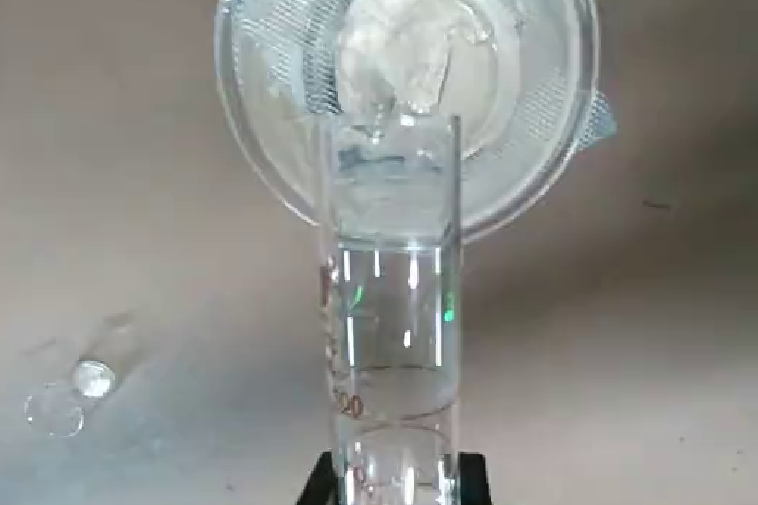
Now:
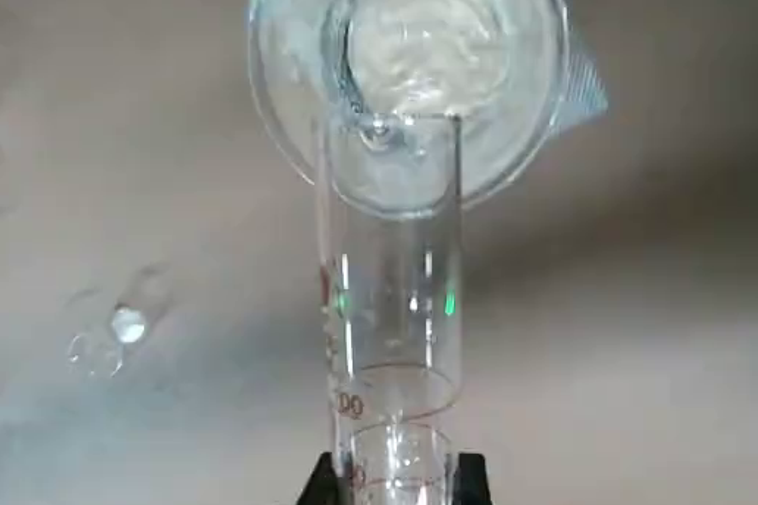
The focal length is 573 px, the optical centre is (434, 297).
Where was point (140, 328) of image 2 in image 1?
[105, 382]
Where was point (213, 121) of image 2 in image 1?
[188, 156]
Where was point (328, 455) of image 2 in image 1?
on the gripper
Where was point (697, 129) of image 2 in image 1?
[705, 158]
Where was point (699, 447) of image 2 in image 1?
[718, 496]
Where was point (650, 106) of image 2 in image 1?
[656, 134]
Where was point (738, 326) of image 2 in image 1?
[755, 365]
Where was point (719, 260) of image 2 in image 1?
[733, 296]
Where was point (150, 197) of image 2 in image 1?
[119, 239]
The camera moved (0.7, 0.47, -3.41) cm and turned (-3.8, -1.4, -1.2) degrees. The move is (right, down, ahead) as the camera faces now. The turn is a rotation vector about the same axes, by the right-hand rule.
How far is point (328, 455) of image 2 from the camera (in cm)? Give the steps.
In image 1: it moves with the camera, so can't triangulate
Estimated depth ≈ 14.5 cm
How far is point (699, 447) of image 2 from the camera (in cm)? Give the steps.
In image 1: (718, 496)
Lens distortion: small
Corrected for the turn = (718, 496) rotated by (3.8, 1.4, 1.2) degrees = (726, 462)
Disparity in x = 726 − 699 = 27 px
Pixels from centre = 726 − 434 = 292 px
Depth = (focal length × move right − pixels from centre × move ahead) ÷ disparity = (573 × 0.7 − 292 × (-3.41)) ÷ 27 = (401.1 − (-995.72)) ÷ 27 = 1396.82 ÷ 27 = 51.7 cm
